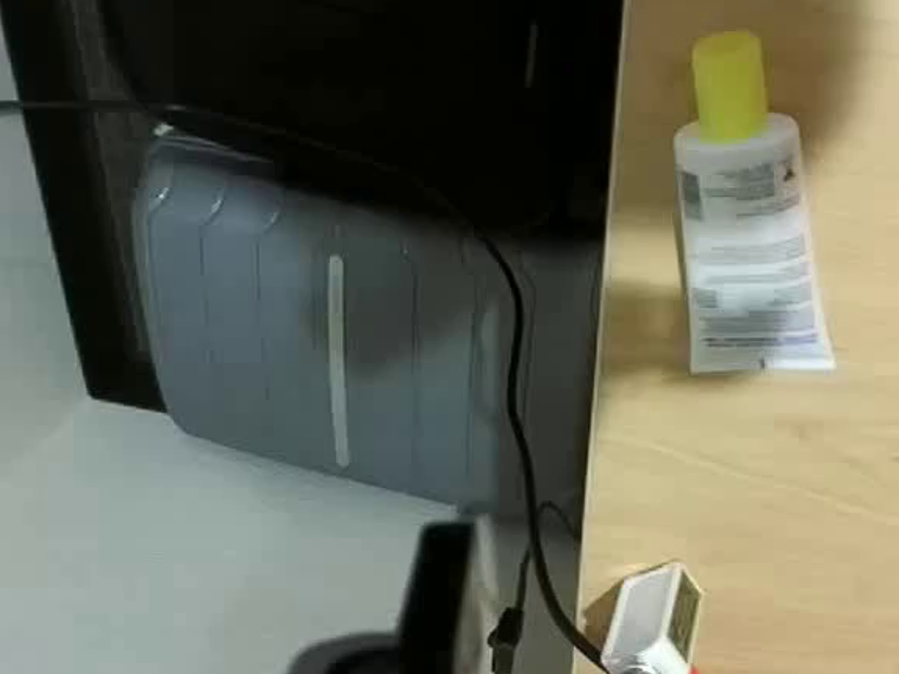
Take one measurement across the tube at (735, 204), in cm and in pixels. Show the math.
Actual size ≈ 4.2 cm
Edges: (678, 210), (805, 198)
Apparent size = √((805 - 678)² + (210 - 198)²) = 128 px
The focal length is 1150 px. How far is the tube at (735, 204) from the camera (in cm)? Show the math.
Distance = focal length · actual size / apparent size = 1150 · 4.2 / 128 = 37.7 cm
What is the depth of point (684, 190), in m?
0.38
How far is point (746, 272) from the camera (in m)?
0.40
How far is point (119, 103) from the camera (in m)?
1.13
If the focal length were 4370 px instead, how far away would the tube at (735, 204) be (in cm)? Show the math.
Distance = focal length · actual size / apparent size = 4370 · 4.2 / 128 = 143.4 cm
